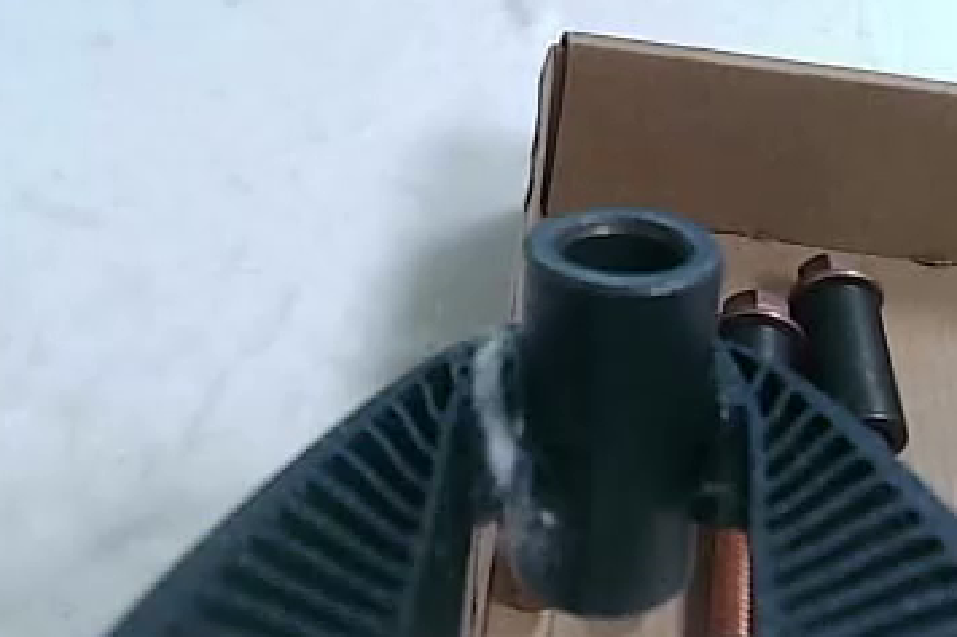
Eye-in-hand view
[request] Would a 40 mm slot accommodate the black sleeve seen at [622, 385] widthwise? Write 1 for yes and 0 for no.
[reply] 1
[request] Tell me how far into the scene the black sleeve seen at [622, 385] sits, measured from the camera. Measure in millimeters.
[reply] 114 mm.
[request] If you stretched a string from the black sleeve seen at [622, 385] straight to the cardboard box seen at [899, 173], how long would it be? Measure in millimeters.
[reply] 178 mm.
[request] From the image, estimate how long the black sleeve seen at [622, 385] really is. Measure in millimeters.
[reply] 41 mm.
